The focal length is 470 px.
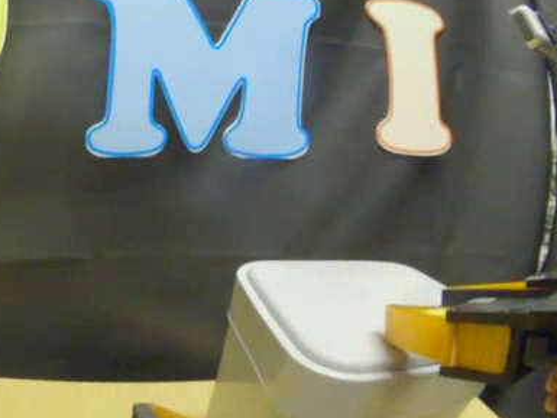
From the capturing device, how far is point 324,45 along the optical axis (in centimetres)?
77.1

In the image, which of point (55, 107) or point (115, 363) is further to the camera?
point (115, 363)

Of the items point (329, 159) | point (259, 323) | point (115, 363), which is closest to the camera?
point (259, 323)

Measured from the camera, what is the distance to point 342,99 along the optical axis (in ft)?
2.61

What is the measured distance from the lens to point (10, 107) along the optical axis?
1.781 feet

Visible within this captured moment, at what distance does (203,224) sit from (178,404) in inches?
12.19

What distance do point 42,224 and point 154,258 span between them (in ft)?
0.59

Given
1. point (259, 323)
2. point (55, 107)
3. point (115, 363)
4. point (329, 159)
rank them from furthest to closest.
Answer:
1. point (329, 159)
2. point (115, 363)
3. point (55, 107)
4. point (259, 323)

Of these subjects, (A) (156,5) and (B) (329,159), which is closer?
(A) (156,5)

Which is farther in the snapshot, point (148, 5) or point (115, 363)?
point (115, 363)

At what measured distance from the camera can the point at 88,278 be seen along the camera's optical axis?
0.65 m

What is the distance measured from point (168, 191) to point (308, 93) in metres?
0.30

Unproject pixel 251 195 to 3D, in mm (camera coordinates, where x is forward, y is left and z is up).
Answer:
(743, 44, 23)

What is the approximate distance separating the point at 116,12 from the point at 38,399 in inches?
25.60

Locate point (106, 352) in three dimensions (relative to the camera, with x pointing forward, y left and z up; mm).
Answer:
(689, 264, -269)

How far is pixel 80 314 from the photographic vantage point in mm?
653

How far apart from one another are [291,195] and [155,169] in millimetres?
239

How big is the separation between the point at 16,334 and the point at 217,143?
18.26 inches

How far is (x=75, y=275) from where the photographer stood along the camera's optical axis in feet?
2.09

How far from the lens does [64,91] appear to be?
22.72 inches

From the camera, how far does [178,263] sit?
2.326 ft

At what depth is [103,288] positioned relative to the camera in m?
0.66

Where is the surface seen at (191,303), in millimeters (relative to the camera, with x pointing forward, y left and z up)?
(737, 136, -172)
